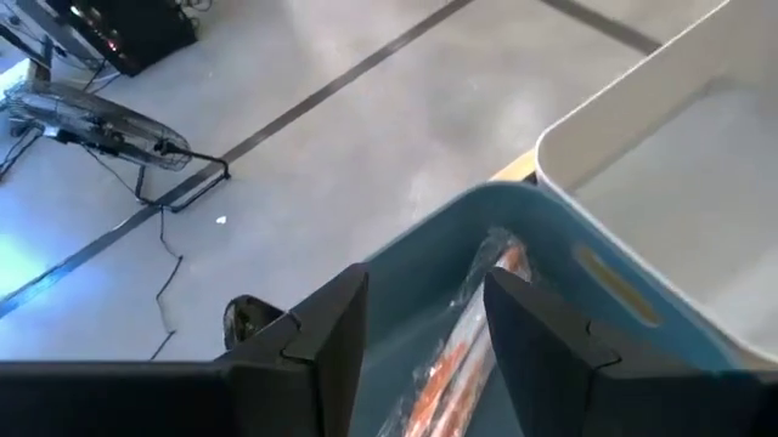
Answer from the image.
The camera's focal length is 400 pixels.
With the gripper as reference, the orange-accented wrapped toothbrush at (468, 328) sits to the right.
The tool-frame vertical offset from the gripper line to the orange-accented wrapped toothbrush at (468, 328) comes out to seven centimetres down.
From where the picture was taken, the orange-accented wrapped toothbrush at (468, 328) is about twenty-one centimetres away.
